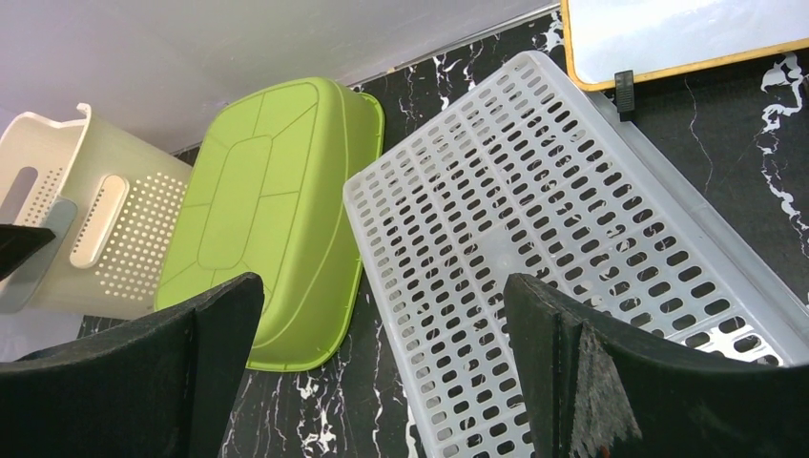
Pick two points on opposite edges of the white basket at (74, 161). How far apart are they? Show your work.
True size ≈ 25.3 cm
Edges: (87, 313), (97, 117)
Size in pixels = sqrt((97 - 87)^2 + (313 - 117)^2) = 196 px
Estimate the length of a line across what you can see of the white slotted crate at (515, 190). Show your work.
True size ≈ 24.9 cm
Edges: (378, 304), (699, 195)
Size in pixels = sqrt((699 - 378)^2 + (304 - 195)^2) = 339 px
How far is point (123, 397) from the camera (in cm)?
7.2
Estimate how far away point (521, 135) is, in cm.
28.2
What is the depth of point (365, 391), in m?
0.396
